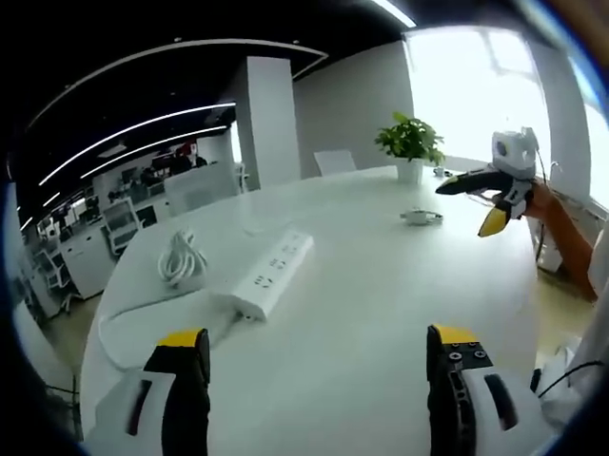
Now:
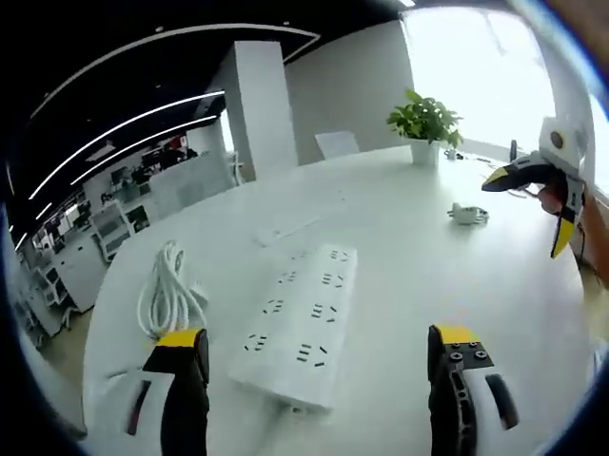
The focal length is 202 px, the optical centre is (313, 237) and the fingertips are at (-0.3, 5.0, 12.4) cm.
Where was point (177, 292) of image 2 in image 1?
[188, 253]
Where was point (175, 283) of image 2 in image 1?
[188, 248]
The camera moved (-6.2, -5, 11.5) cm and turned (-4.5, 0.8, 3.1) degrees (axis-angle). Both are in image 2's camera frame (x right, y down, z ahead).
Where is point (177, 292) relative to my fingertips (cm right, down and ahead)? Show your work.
Same point in image 1: (188, 253)
Lens distortion: too large to triangulate
Depth by eye ≈ 20.5 cm
Right of the camera ≈ -17.2 cm
Down from the camera ≈ 6.9 cm
Offset = (right, down, depth) - fingertips = (-17.2, 6.9, 20.5) - (-0.3, 5.0, 12.4) = (-16.9, 1.9, 8.1) cm
Would the fingertips close on that exact spot? no
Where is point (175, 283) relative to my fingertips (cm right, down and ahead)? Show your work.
Same point in image 1: (188, 248)
Lens distortion: too large to triangulate
Depth by eye ≈ 21.3 cm
Right of the camera ≈ -18.0 cm
Down from the camera ≈ 6.1 cm
Offset = (right, down, depth) - fingertips = (-18.0, 6.1, 21.3) - (-0.3, 5.0, 12.4) = (-17.7, 1.1, 8.9) cm
Would the fingertips close on that exact spot? no
